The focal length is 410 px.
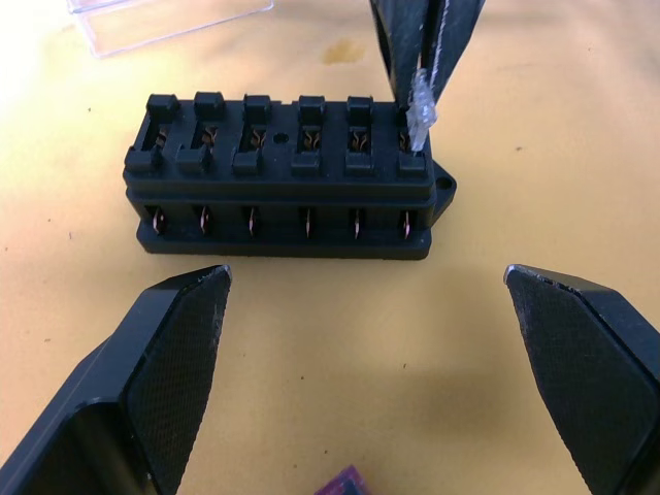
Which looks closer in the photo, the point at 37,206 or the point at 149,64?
the point at 37,206

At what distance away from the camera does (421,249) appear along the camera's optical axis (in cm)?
12.1

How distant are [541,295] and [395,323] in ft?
0.144

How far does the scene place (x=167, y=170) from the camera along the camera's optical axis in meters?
0.115

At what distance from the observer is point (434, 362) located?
111mm

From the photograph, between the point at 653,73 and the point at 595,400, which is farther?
the point at 653,73

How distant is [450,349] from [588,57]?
156mm

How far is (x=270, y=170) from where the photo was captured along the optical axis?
0.115 metres

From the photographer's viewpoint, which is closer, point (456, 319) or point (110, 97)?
point (456, 319)

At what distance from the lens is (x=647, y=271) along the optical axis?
12.2 centimetres

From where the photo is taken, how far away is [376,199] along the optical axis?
0.114 metres

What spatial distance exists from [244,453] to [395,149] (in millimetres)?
91

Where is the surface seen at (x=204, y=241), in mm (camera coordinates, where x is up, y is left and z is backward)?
(0, 38, -126)

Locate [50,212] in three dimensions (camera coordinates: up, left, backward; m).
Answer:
(0.010, 0.097, -0.140)

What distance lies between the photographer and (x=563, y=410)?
0.079 m

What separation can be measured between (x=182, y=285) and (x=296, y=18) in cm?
16.9

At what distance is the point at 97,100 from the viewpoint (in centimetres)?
16.8
